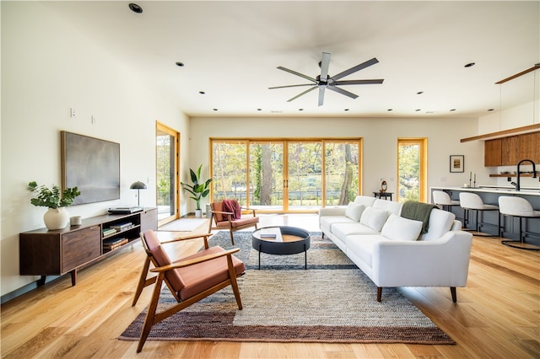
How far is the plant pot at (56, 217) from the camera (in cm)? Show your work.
Edges: (43, 218), (69, 218)
True span ~ 27.7 cm
Apparent span = 69 - 43 = 26 px
Focal length ~ 210 px
Depth = focal length * true span / apparent span = 210 * 27.7 / 26 = 223.7 cm
